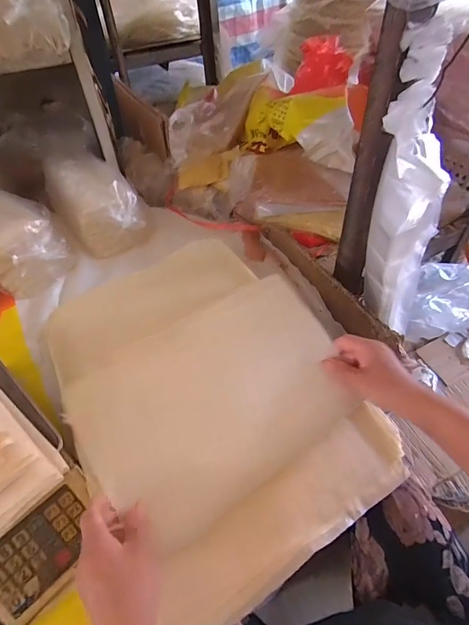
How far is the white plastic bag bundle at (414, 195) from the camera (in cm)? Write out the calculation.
Edges: (434, 18), (392, 330)
Physical span: about 40.0 cm
Span in pixels = sqrt((434 - 392)^2 + (330 - 18)^2) = 315 px
Focal length: about 350 px
Depth = focal length * physical span / span in pixels = 350 * 40.0 / 315 = 44.4 cm
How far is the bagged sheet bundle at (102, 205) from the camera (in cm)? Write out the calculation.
Edges: (59, 153), (131, 249)
Physical span: about 26.5 cm
Span in pixels = sqrt((131 - 59)^2 + (249 - 153)^2) = 120 px
Depth = focal length * physical span / span in pixels = 350 * 26.5 / 120 = 77.3 cm
